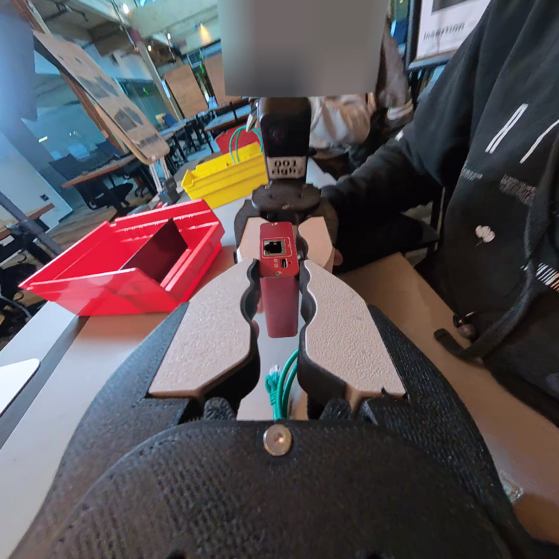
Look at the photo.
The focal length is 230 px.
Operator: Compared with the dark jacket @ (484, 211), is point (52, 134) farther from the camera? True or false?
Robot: True.
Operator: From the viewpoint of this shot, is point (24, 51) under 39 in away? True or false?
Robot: True.
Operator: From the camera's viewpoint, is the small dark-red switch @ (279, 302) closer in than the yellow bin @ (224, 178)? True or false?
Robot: True.
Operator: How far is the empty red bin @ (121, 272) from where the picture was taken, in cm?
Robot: That's 32.0 cm.
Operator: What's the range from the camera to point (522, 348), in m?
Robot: Its depth is about 0.173 m.
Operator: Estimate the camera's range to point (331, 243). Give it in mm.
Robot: About 207 mm.
